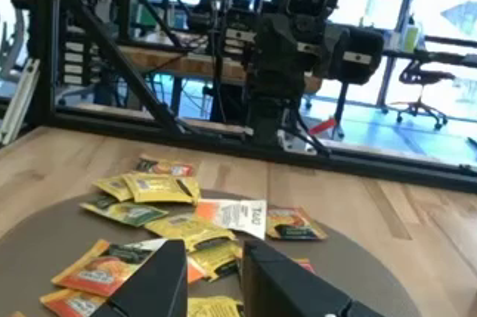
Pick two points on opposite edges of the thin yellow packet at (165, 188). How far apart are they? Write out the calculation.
True span ≈ 8.3 cm
Endpoints: (128, 188), (198, 189)
Apparent span = √((198 - 128)² + (189 - 188)²) = 70 px
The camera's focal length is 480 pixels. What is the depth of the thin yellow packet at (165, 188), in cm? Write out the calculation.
Depth = focal length × true span / apparent span = 480 × 8.3 / 70 = 56.9 cm
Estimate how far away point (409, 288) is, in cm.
44.9
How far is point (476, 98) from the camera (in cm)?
414.2
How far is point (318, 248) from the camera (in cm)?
49.8
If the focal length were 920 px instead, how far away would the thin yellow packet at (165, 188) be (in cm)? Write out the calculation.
Depth = focal length × true span / apparent span = 920 × 8.3 / 70 = 109.1 cm
